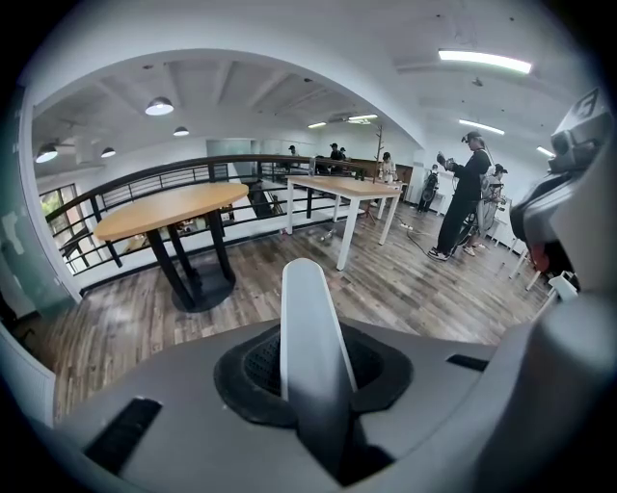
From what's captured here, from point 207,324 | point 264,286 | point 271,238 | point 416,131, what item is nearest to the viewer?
point 207,324

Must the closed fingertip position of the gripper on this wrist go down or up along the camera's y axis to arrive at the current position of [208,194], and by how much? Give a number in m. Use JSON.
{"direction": "up", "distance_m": 0.336}

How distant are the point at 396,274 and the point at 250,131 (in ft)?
26.473

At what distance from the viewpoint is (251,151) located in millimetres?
6372

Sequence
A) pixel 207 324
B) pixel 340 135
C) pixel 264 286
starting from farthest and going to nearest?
pixel 340 135, pixel 264 286, pixel 207 324

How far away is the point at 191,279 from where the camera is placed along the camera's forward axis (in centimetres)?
108.1

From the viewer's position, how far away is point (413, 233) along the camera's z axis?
2414mm

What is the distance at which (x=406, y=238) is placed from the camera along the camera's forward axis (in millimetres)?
2197

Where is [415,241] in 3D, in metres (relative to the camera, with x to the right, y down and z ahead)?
(1.770, -0.082, 2.135)

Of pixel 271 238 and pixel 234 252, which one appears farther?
pixel 271 238

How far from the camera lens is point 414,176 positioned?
180.12 inches

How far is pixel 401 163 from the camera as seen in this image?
191.41 inches

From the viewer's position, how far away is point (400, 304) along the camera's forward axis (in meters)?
1.053

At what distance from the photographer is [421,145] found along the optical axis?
11.830ft

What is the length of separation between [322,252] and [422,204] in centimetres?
485.9

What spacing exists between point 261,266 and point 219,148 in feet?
24.932

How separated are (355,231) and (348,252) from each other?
682mm

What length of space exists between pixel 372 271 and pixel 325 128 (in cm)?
833.9

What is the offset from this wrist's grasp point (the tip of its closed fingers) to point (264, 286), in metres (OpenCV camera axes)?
(-0.379, 0.281, 1.037)

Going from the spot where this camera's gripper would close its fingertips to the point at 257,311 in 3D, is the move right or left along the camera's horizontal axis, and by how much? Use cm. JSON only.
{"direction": "left", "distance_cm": 37.1}

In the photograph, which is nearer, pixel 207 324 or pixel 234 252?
pixel 207 324

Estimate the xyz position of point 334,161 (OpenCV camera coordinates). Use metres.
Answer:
(0.376, -1.311, 2.039)

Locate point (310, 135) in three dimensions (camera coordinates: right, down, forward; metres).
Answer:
(0.071, -6.103, 6.854)

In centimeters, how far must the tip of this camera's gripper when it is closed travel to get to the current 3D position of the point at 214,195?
80.3

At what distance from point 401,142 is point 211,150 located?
8398 mm

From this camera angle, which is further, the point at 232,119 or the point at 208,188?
the point at 232,119

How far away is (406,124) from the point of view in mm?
2722
